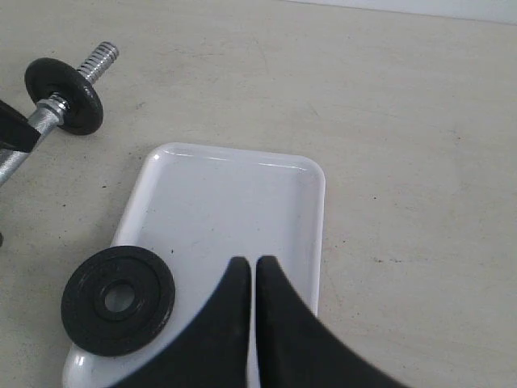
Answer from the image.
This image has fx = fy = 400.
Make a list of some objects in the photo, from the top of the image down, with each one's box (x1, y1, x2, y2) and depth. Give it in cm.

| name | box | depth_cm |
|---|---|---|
| black weight plate | [25, 58, 103, 135] | 39.1 |
| white plastic tray | [63, 143, 325, 388] | 40.9 |
| black weight plate | [61, 246, 175, 356] | 33.3 |

